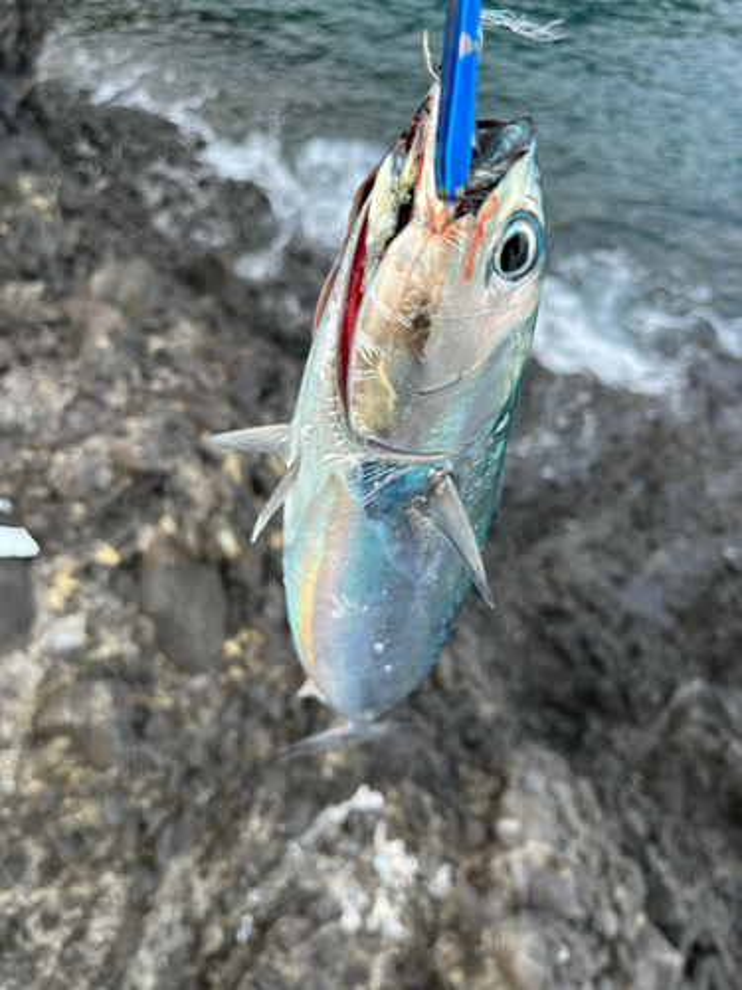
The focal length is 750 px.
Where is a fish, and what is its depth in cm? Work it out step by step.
Pixel: (402, 416)
Edges: (331, 743), (438, 78)
Apparent size = sqrt((438 - 331)^2 + (743 - 78)^2) = 674 px
Actual size ≈ 27.0 cm
Depth = focal length * actual size / apparent size = 750 * 27.0 / 674 = 30.0 cm
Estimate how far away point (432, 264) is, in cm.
25.6
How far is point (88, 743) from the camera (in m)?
0.434
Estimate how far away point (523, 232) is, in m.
0.265
